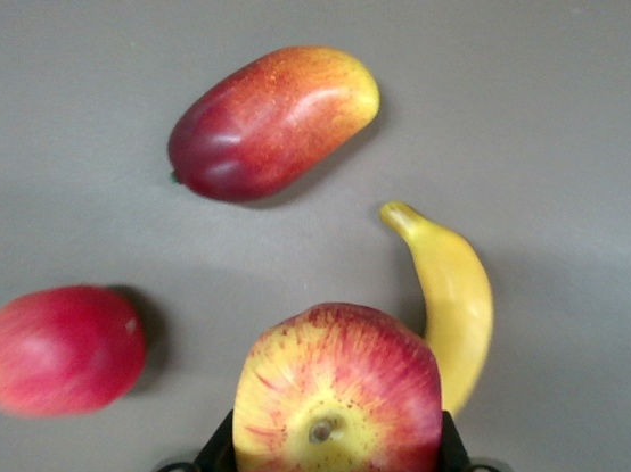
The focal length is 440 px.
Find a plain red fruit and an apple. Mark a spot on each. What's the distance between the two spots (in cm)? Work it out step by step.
Plain red fruit: pixel (67, 350), depth ≈ 22.4 cm
Apple: pixel (337, 419), depth ≈ 12.7 cm
Difference in the image plane ≈ 14.5 cm
Depth difference = 22.4 − 12.7 = 9.7 cm
Straight-line distance = √(difference in the image plane² + depth difference²) = √(14.5² + 9.7²) = 17.4 cm
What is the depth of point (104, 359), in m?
0.23
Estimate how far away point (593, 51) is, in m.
0.27
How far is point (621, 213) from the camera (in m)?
0.28
